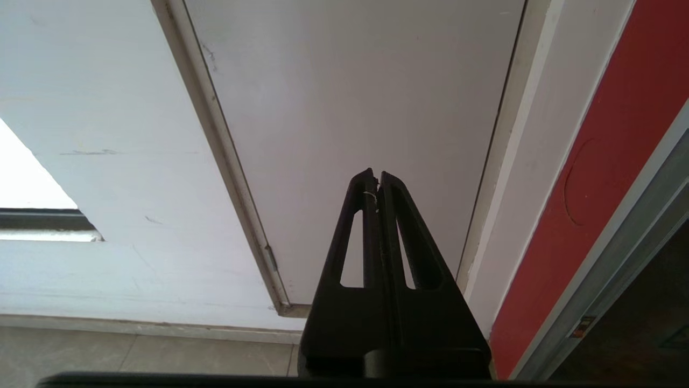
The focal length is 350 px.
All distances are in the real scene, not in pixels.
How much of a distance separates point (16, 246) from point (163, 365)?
1.934 feet

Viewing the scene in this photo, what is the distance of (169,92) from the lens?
0.61 metres

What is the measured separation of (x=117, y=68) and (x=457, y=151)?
0.62 meters

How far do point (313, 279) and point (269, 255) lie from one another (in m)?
0.15

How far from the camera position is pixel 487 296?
943 millimetres

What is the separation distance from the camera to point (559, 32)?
49.1cm

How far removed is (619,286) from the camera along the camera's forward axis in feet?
1.84

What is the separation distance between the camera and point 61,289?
3.823 ft

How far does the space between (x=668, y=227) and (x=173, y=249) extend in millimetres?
1015

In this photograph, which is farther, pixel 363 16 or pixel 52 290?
pixel 52 290

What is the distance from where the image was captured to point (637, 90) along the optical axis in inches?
17.57

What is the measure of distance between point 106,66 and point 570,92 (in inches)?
29.73

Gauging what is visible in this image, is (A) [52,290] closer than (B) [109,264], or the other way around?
(B) [109,264]

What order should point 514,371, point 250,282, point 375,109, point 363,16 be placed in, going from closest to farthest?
point 363,16 < point 375,109 < point 514,371 < point 250,282

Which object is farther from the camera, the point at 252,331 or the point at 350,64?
the point at 252,331

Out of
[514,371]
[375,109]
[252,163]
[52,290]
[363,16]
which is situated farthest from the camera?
[52,290]

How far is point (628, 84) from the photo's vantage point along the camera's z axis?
46.2cm

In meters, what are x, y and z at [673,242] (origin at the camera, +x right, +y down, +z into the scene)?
(0.455, 0.066, 0.489)

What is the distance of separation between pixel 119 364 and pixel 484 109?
1433mm

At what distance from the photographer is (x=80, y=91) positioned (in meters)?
0.62

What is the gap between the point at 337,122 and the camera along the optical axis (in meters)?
0.65

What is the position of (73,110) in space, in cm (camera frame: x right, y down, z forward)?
(-51.7, -16.0, 65.4)

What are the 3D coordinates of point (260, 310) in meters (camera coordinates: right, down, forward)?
(-0.277, 0.364, 1.115)
